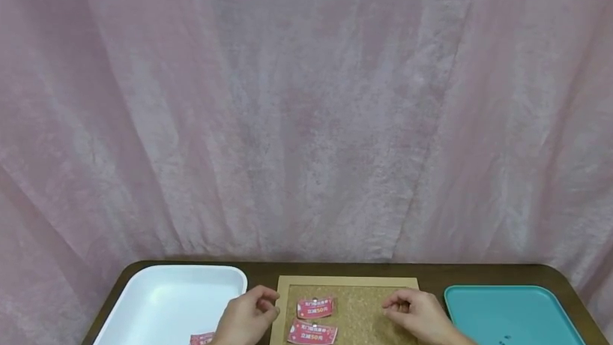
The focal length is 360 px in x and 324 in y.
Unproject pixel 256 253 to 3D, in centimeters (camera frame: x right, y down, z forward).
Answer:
(-11.8, 21.3, 84.6)

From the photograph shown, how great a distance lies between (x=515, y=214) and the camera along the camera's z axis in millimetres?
686

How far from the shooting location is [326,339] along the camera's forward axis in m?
0.668

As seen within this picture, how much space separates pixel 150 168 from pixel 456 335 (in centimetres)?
60.6

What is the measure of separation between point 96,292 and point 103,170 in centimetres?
32.0

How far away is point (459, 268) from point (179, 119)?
712mm

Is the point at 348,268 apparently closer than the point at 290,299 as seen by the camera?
No

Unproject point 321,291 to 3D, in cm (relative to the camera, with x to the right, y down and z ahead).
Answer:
(3.3, 28.5, 76.9)

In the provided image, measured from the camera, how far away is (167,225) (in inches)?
31.15

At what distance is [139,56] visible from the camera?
1.722ft

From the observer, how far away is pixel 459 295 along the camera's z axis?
2.443ft

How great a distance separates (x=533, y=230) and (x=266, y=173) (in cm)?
54.8

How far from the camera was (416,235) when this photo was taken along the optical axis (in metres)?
0.773

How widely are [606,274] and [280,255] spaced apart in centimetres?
68.6

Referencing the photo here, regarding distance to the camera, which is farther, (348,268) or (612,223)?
(348,268)

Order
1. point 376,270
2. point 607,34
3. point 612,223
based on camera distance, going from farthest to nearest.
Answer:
point 376,270 > point 612,223 > point 607,34

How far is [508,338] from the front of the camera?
671mm

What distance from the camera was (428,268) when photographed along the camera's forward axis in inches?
33.84

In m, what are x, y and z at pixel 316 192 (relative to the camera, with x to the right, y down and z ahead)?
(0.020, 0.043, 0.692)

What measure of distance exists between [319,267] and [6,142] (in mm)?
672

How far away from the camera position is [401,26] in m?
0.473

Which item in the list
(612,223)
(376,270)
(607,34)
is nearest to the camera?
(607,34)

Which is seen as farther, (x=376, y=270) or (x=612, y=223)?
(x=376, y=270)
